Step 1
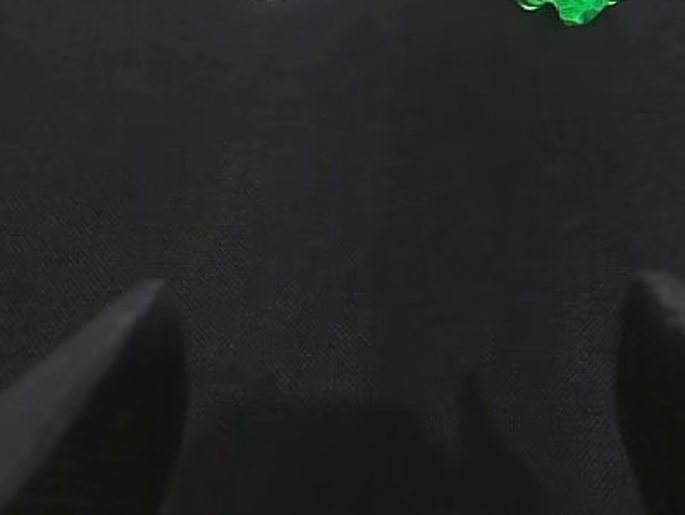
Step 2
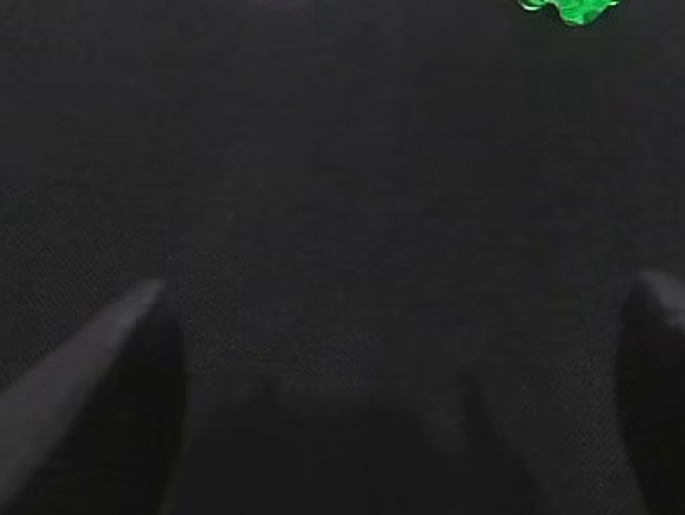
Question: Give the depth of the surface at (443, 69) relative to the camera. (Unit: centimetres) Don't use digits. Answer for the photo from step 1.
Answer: thirty-one centimetres

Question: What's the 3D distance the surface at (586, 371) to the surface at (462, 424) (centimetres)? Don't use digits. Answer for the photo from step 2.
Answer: four centimetres

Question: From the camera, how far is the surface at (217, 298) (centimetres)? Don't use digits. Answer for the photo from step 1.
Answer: twenty-six centimetres

